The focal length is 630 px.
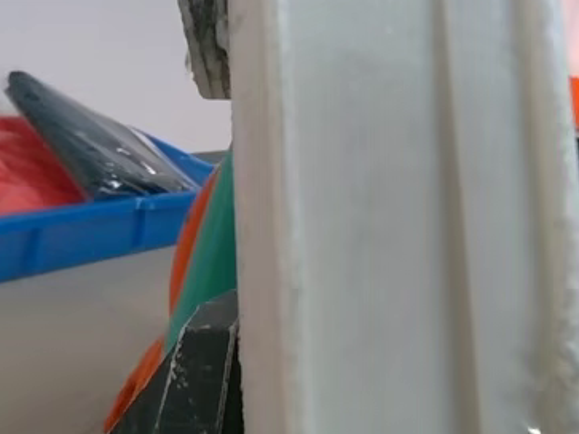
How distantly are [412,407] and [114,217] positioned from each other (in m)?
0.57

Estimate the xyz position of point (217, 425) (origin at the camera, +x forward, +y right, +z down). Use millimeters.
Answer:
(63, -7, 21)

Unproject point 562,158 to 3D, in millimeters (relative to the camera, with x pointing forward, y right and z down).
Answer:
(60, 26, -6)

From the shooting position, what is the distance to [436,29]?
63 mm

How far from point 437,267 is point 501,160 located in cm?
1.2

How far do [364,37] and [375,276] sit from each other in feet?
0.08

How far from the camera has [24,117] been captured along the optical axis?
2.066 feet

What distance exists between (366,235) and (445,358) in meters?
0.01

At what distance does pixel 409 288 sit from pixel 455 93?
0.02m

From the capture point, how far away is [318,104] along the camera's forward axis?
0.204 feet

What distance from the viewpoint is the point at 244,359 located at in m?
0.06

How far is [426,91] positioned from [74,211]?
0.53 meters

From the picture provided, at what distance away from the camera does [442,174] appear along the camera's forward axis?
0.198 feet

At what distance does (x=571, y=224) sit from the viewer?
0.193 feet

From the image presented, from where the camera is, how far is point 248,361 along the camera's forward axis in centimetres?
6.0

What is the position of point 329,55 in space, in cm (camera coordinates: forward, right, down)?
(6.3, 0.4, -1.6)

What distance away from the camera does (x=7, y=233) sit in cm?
50.9

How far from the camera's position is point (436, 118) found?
61 millimetres
